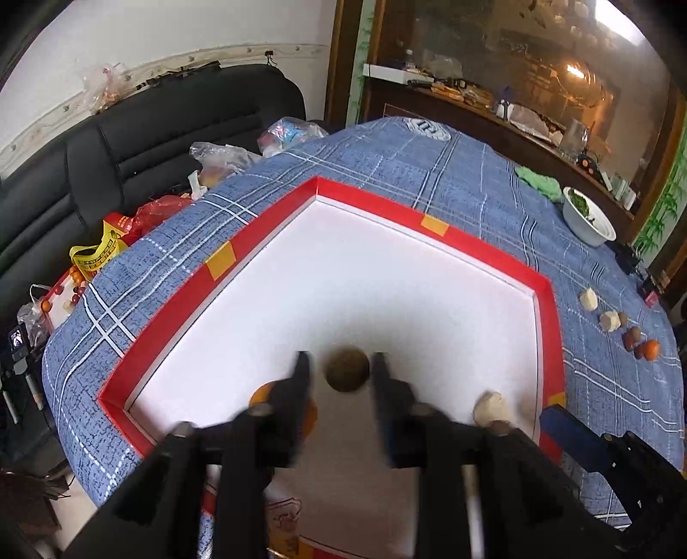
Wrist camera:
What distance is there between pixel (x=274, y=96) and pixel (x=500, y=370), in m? About 1.158 meters, straight-line.
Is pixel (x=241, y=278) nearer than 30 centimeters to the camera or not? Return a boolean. True
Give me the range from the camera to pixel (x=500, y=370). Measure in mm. Approximately 154 millimeters.
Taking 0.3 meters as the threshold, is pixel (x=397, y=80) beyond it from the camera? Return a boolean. True
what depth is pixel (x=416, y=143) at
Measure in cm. Pixel (x=416, y=143) sits about 42.0 centimeters away.
